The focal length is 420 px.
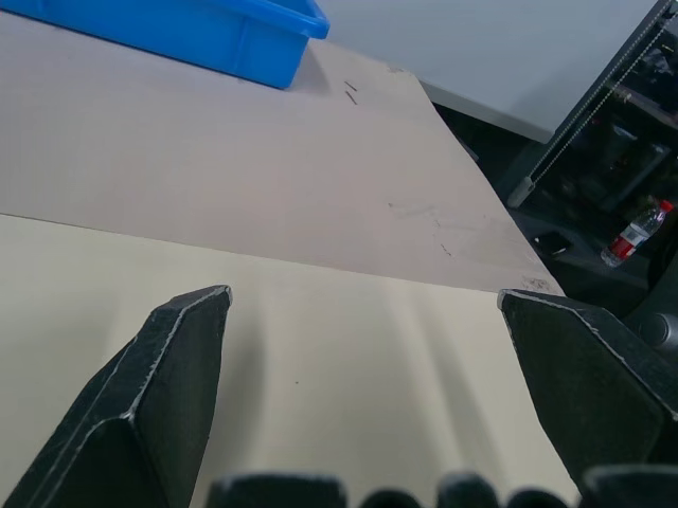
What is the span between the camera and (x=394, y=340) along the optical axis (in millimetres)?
171

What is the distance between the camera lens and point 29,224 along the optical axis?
149mm

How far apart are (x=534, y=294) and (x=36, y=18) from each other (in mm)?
334

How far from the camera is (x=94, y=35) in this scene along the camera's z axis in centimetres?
28.7

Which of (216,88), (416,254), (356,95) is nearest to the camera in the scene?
(416,254)

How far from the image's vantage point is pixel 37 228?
149mm

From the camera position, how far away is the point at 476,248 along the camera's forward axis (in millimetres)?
282

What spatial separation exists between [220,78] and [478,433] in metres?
0.297

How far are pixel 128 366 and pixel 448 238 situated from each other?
0.240 metres

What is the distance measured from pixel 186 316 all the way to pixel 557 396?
71 millimetres

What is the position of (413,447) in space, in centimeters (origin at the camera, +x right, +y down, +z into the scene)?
(2.5, 6.2, 13.4)

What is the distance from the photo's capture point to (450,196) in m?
0.332

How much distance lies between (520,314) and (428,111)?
441 mm

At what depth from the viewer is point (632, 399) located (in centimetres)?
6.1

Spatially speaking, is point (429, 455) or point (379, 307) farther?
point (379, 307)

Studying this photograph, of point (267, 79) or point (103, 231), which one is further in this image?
point (267, 79)

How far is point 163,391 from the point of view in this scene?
63 millimetres

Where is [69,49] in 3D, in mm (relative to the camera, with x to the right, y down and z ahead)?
(-170, -132, 263)

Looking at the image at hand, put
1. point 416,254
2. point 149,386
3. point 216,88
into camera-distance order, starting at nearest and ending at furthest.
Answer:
point 149,386
point 416,254
point 216,88

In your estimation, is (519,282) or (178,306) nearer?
(178,306)

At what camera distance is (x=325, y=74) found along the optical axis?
431mm

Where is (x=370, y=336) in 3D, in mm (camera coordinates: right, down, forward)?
(14, 32, 167)

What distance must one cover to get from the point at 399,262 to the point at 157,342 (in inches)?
6.87
